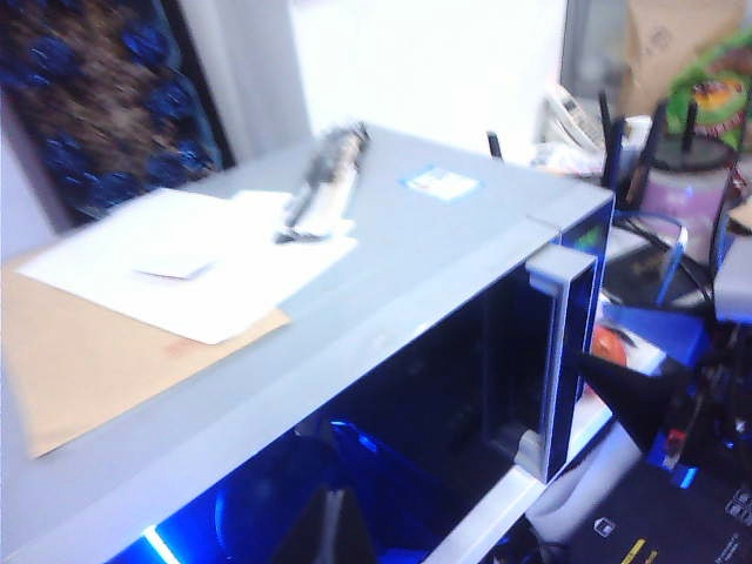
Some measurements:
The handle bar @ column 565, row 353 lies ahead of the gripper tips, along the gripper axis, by 10.2 in.
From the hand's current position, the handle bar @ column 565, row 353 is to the right.
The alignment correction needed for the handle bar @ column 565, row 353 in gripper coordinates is 5.5 in right and 6.2 in down.
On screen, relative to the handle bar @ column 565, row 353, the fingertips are lower.
